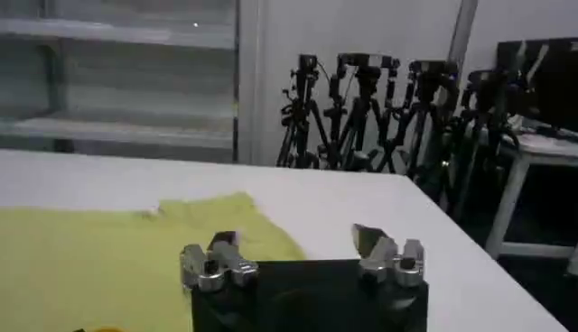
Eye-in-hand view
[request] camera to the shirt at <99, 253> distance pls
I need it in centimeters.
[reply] Roughly 36.3 cm.
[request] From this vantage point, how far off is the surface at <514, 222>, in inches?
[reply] It's roughly 56.7 in from the lens.
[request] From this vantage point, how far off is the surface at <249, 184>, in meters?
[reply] I'd estimate 0.606 m.
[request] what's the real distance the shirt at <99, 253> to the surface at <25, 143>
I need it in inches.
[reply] Just about 51.3 in.
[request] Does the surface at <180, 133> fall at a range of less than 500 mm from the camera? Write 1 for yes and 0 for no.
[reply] 0
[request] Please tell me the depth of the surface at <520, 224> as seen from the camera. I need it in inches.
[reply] Somewhere near 57.2 in.
